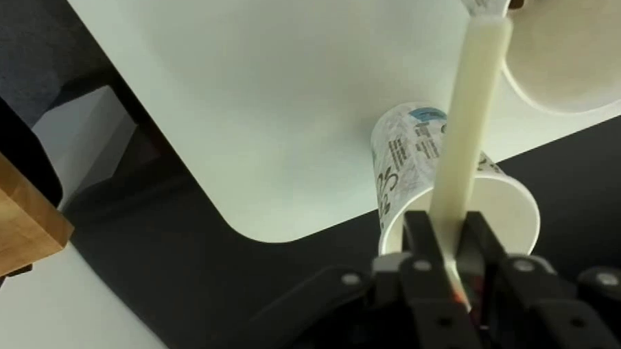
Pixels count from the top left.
<question>What's the z-distance of the surface at (425, 44) from the camera in centimetres? No need to be exact. Format: JSON</question>
<answer>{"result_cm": 32}</answer>
<question>How far from the surface at (224, 252) is the surface at (328, 170) in centimetres? No need to be exact. Format: JSON</question>
<answer>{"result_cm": 45}</answer>
<question>What's the camera's distance to the surface at (512, 95) in centimetres? No need to be exact. Format: JSON</question>
<answer>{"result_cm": 34}</answer>
<question>Given the surface at (328, 170) and the surface at (526, 20), return the one closer to the camera. Format: JSON</question>
<answer>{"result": "surface at (526, 20)"}</answer>
<question>From the camera's viewpoint, is the surface at (431, 50) closer in than the surface at (224, 252)? Format: JSON</question>
<answer>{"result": true}</answer>
<question>The surface at (202, 140): less than 80 centimeters from camera? Format: JSON</question>
<answer>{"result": true}</answer>
<question>What's the spatial distance between the surface at (512, 95) and the surface at (425, 44) in centimetres? No need to be exact. Format: JSON</question>
<answer>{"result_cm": 8}</answer>
<question>How much distance lies between the surface at (202, 140) and the surface at (431, 50), point to point in centimetres? No need to be exact. Format: JSON</question>
<answer>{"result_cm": 16}</answer>
